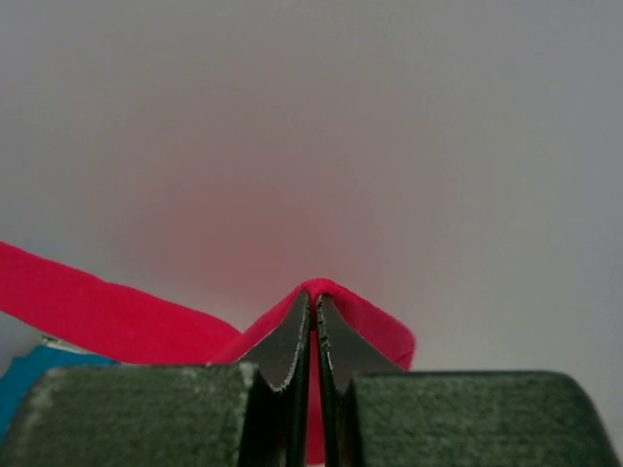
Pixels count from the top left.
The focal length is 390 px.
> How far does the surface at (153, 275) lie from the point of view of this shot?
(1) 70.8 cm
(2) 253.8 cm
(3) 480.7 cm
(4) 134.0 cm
1
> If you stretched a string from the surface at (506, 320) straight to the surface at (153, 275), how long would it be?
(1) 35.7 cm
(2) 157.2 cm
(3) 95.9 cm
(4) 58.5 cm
4
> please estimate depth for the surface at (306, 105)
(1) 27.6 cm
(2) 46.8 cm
2
